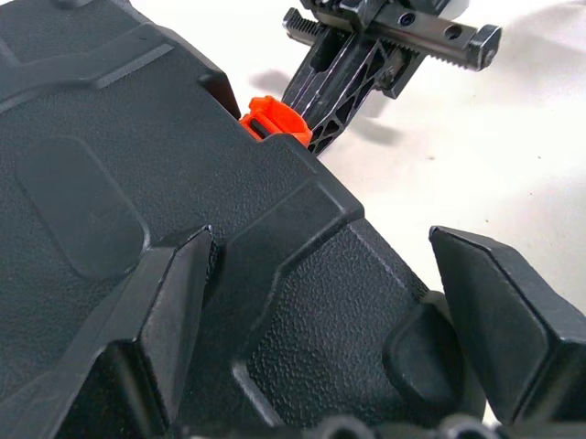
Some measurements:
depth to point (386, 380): 8.8 cm
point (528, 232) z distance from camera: 16.0 cm
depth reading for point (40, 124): 11.9 cm
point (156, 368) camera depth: 6.2 cm
